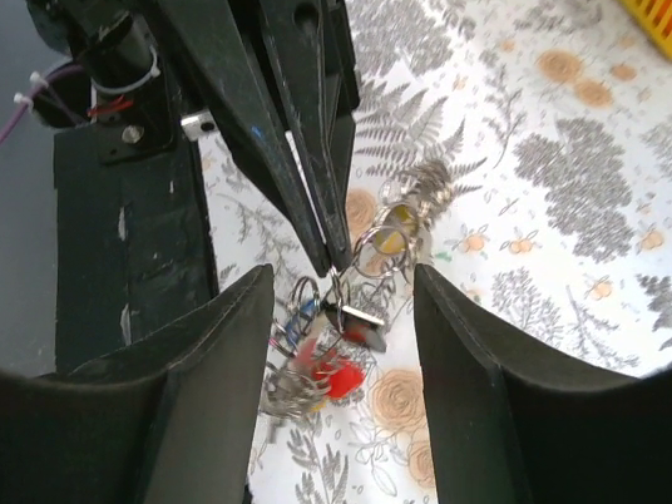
claw tip to the keys @ <319, 374> distance (centimeters): 19.7
